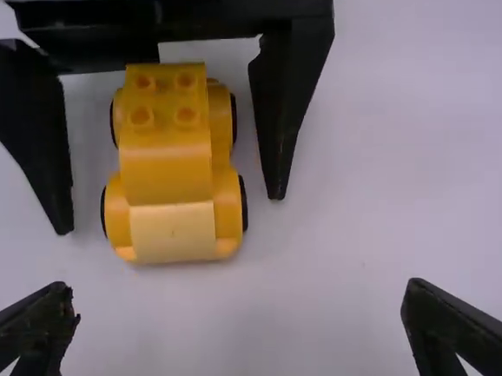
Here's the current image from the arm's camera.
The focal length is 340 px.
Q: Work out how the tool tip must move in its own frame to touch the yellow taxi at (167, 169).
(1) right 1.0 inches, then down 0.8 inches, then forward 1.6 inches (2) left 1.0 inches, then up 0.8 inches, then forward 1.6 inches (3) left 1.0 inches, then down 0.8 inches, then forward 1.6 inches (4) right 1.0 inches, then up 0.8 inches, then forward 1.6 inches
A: (2) left 1.0 inches, then up 0.8 inches, then forward 1.6 inches
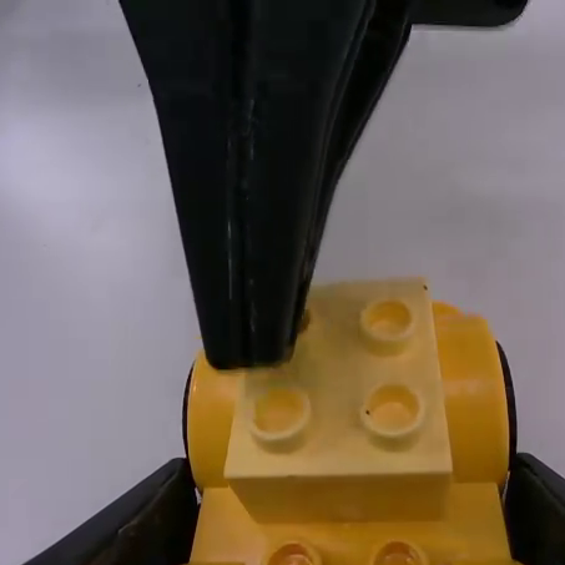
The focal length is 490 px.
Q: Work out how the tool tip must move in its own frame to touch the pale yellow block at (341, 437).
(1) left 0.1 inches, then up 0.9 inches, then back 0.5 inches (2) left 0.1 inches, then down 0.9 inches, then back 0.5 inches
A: (1) left 0.1 inches, then up 0.9 inches, then back 0.5 inches
